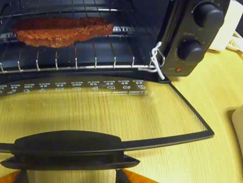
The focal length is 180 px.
From where the camera is, is the spot at pixel 138,146 the more distant one compared to the spot at pixel 136,70?
[A] No [B] Yes
A
Find the distance between the spot at pixel 168,123 and the spot at pixel 212,171.
[A] 10.5 cm [B] 4.0 cm [C] 6.5 cm
A
What's the as-the-crow-flies distance from the spot at pixel 136,70 to the spot at pixel 201,108?
[A] 12.7 cm [B] 7.6 cm
A
